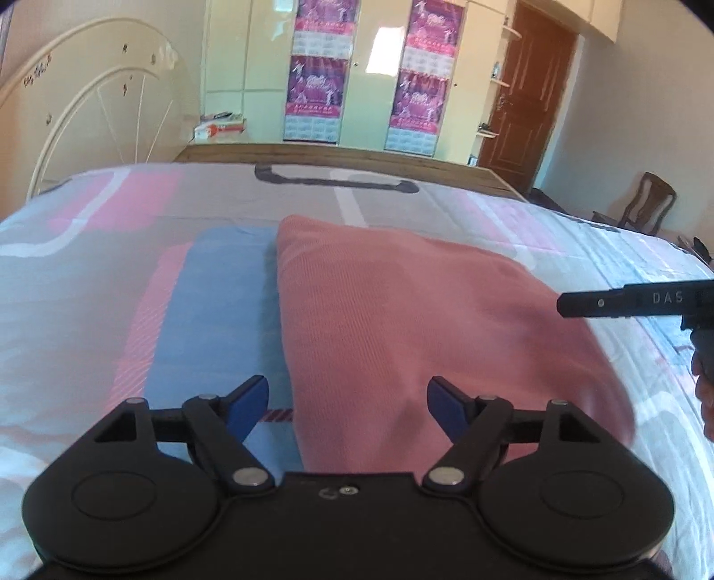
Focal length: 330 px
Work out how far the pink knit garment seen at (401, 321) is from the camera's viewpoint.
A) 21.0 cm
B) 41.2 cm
A)
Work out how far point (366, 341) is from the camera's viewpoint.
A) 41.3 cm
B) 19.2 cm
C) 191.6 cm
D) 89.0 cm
B)
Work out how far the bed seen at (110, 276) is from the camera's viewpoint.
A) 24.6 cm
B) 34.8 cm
A)
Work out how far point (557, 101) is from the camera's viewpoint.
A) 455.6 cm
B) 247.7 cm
B)
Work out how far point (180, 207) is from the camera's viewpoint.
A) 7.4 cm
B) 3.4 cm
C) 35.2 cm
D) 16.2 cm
C)
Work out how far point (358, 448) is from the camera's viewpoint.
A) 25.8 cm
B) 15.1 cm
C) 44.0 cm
B)
